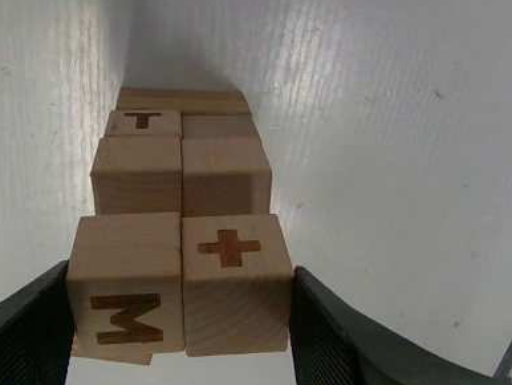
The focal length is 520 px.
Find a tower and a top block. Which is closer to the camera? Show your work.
Tower: pixel (179, 177), depth ≈ 17.0 cm
Top block: pixel (179, 302), depth ≈ 13.6 cm
Comparison: 13.6 < 17.0
Answer: top block
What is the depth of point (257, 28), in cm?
23.5
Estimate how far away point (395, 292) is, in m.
0.320
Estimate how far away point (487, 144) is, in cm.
27.3
